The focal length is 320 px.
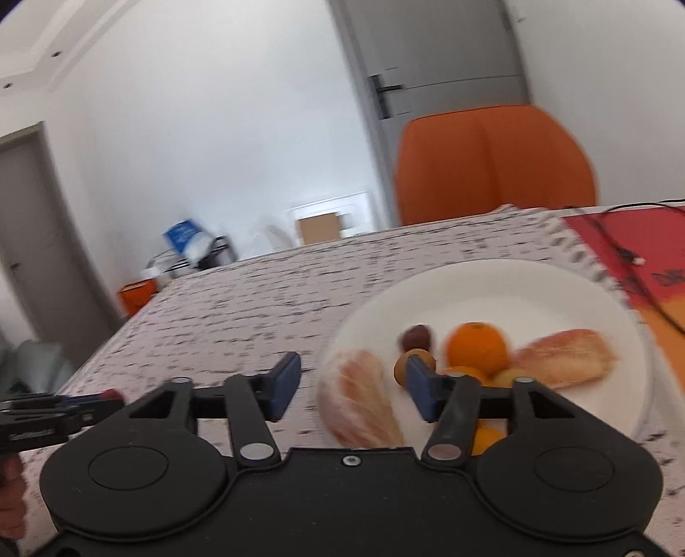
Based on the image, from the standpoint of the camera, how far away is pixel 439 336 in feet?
0.76

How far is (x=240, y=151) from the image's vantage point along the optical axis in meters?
1.66

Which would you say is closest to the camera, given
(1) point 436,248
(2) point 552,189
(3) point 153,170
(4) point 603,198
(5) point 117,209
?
(1) point 436,248

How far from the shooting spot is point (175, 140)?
1.67m

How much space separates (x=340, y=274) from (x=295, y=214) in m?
1.48

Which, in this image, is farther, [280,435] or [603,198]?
[603,198]

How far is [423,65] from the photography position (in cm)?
128.3

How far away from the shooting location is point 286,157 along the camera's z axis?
1.65 m

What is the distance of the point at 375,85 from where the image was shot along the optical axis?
4.501 ft

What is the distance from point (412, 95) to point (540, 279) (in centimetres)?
148.9

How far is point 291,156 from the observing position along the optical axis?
163.9 cm

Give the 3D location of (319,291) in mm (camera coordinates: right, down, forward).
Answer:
(-36, 10, 362)

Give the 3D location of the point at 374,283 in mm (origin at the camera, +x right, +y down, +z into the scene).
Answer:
(25, 1, 344)

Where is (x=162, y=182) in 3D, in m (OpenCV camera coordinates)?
(-1.282, -0.680, 1.820)

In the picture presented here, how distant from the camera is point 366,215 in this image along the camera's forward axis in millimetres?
1713

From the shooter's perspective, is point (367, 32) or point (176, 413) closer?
point (176, 413)

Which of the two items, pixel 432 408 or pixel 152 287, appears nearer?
pixel 432 408

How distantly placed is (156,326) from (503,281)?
1.475 ft

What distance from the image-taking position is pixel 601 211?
0.36 m

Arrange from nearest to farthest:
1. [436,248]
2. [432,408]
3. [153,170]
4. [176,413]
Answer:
[176,413] → [432,408] → [436,248] → [153,170]

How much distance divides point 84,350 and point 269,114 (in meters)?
2.37

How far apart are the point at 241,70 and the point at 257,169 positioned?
609 millimetres

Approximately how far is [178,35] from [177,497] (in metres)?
2.26
